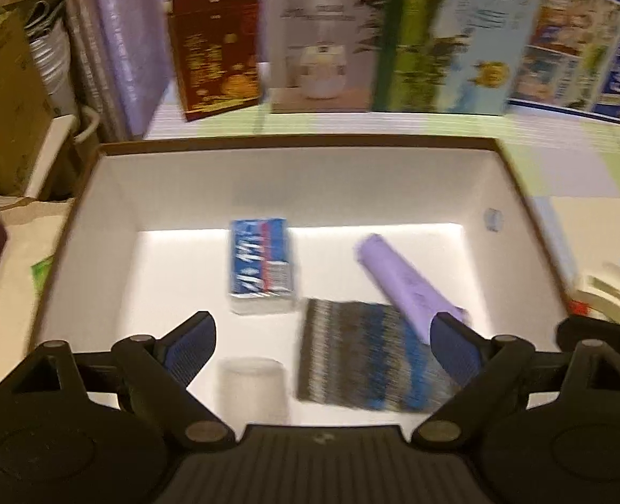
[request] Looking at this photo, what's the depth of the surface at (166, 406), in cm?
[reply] 6.9 cm
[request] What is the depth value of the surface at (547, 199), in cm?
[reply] 42.9 cm
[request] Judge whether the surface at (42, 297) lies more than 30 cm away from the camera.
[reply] nope
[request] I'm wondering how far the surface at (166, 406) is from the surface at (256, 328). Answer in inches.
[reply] 10.5 in
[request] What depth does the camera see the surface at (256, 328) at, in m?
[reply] 0.334 m
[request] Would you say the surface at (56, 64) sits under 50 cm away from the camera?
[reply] nope
